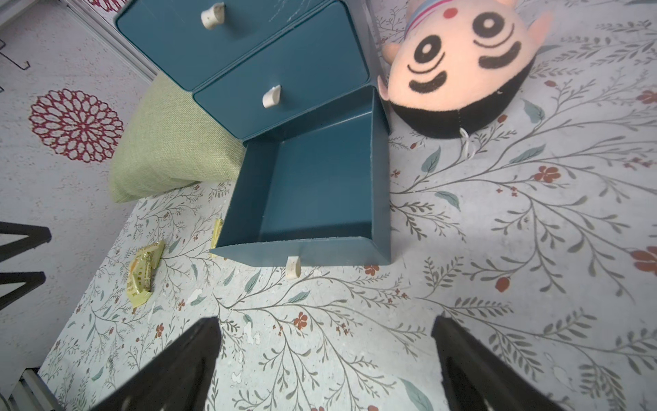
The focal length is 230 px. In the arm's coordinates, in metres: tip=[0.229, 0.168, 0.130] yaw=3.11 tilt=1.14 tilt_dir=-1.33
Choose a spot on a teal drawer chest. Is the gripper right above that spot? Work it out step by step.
Teal drawer chest: at (277, 64)
Going straight down, the gripper lands at: (403, 351)
Gap right in the image ≈ -0.045 m
Gap up in the image ≈ 0.211 m
Image right, in the arm's axes = (cos(yaw), sin(yaw)) = (cos(3.11), sin(3.11)) = (-1.000, 0.032)
Image up, in the arm's axes = (-sin(yaw), cos(yaw)) = (-0.032, -1.000)
Move = gap right × image right + gap up × image up = -0.045 × (-1.000, 0.032) + 0.211 × (-0.032, -1.000) = (0.038, -0.212) m
New position = tip + move = (0.229, 0.168) + (0.038, -0.212) = (0.267, -0.044) m
Distance to move = √(0.038² + (-0.212)²) = 0.215 m
Lined up (within 0.02 m)? 0.215 ≥ 0.02, so no
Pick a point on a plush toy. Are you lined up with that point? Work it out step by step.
Plush toy: at (462, 62)
Going straight down, the gripper lands at: (403, 351)
Gap right in the image ≈ 0.099 m
Gap up in the image ≈ 0.176 m
Image right, in the arm's axes = (cos(yaw), sin(yaw)) = (cos(3.11), sin(3.11)) = (-1.000, 0.032)
Image up, in the arm's axes = (-sin(yaw), cos(yaw)) = (-0.032, -1.000)
Move = gap right × image right + gap up × image up = 0.099 × (-1.000, 0.032) + 0.176 × (-0.032, -1.000) = (-0.105, -0.173) m
New position = tip + move = (0.229, 0.168) + (-0.105, -0.173) = (0.124, -0.005) m
Distance to move = √((-0.105)² + (-0.173)²) = 0.202 m
Lined up (within 0.02 m)? 0.202 ≥ 0.02, so no
